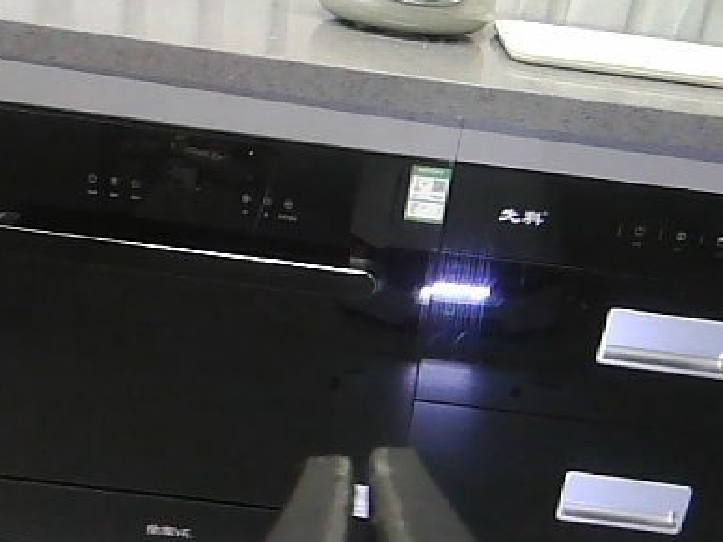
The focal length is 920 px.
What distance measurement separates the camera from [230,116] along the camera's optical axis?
1.015 meters

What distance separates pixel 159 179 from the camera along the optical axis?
41.13 inches

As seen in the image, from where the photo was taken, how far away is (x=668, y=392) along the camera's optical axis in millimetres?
1142

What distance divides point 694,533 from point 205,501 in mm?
646

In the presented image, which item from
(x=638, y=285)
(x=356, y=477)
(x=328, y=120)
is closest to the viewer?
(x=356, y=477)

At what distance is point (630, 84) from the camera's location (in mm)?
1091

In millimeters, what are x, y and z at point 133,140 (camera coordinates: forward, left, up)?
(1027, 254, 145)

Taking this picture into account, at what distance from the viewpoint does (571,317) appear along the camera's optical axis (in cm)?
110.5

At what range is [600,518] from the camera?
4.006 ft

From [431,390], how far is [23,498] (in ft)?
1.832

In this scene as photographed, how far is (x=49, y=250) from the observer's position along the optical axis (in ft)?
3.469

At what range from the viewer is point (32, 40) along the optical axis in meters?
0.983

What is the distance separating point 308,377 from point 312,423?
6.9cm

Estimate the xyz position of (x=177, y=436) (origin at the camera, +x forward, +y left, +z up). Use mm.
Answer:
(1174, 234, -212)

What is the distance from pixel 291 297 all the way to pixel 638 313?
41.2cm

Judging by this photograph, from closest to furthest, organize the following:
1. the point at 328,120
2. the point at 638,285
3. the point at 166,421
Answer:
the point at 328,120, the point at 638,285, the point at 166,421

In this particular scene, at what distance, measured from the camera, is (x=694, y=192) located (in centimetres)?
103.9

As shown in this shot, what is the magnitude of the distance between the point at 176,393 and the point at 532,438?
452mm

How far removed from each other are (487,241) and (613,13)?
69.3 cm

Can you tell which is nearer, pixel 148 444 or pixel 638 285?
pixel 638 285

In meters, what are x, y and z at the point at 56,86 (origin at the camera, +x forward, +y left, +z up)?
(1.004, 0.330, 0.200)

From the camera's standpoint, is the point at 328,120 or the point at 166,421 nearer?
the point at 328,120

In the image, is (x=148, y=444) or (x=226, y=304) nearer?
(x=226, y=304)
